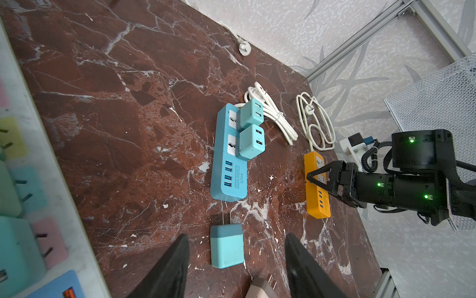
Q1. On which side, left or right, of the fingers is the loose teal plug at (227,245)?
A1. left

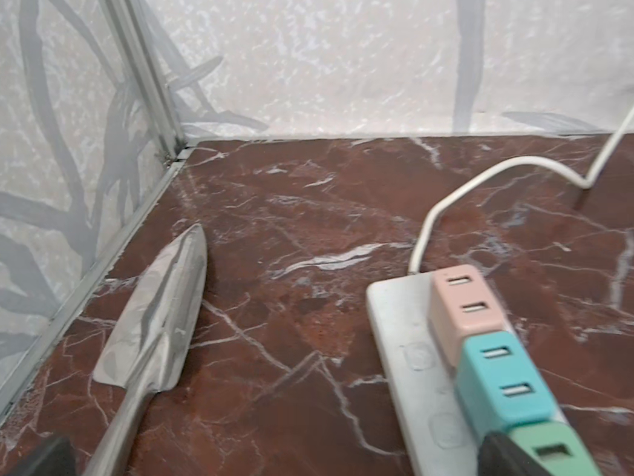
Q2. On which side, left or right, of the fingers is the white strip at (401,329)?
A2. right

